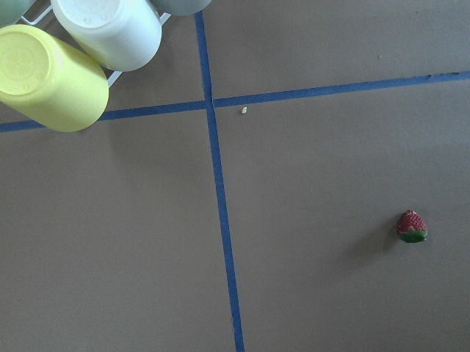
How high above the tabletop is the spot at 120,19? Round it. 15 cm
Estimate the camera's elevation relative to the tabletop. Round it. 39 cm
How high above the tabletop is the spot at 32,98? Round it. 16 cm
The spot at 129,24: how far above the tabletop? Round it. 14 cm
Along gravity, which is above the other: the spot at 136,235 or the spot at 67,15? The spot at 67,15
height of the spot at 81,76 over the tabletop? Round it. 13 cm
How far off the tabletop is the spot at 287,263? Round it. 0 cm
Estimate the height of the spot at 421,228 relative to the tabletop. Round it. 3 cm
